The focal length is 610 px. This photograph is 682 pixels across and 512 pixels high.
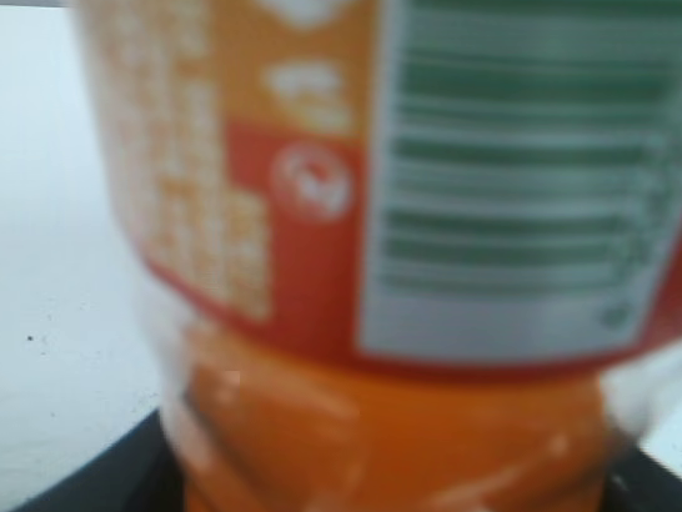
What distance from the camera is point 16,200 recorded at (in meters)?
0.222

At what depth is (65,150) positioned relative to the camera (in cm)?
24.9

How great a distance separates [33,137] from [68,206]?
54 millimetres

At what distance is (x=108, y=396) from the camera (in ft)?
0.507

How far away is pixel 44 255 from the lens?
199mm

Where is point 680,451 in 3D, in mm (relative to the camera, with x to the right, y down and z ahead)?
(80, 46, 144)

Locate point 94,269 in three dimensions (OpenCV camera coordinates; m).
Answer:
(-0.076, 0.004, 0.194)

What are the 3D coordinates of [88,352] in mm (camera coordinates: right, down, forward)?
(-67, 26, 167)

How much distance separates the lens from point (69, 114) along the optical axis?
0.878 ft

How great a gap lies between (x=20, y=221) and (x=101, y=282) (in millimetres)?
47

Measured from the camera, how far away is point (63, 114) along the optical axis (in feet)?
0.877

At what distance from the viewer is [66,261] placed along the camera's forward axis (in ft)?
0.646

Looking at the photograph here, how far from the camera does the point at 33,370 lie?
0.161 metres

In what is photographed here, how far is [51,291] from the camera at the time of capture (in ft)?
0.609
